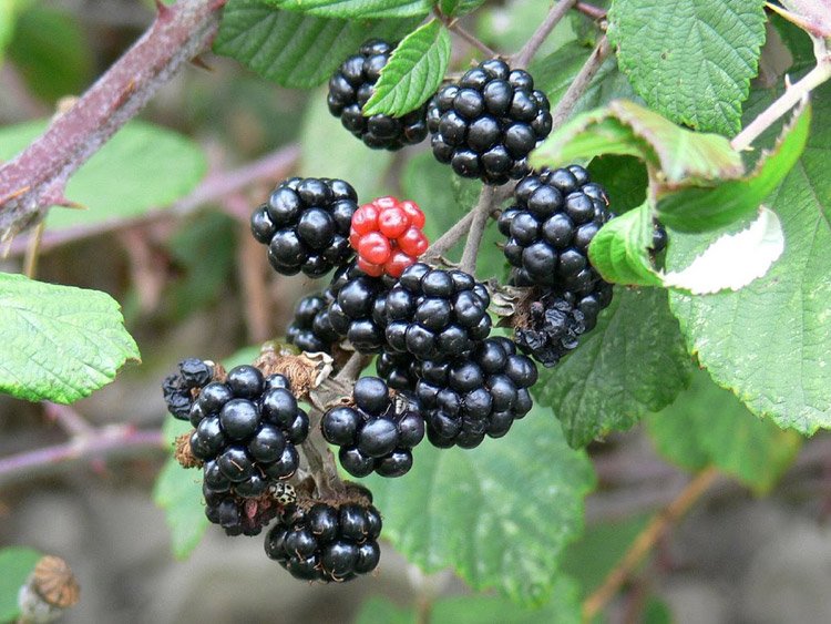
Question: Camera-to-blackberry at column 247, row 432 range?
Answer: 22.6 cm

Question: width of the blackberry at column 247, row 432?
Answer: 1.7 cm

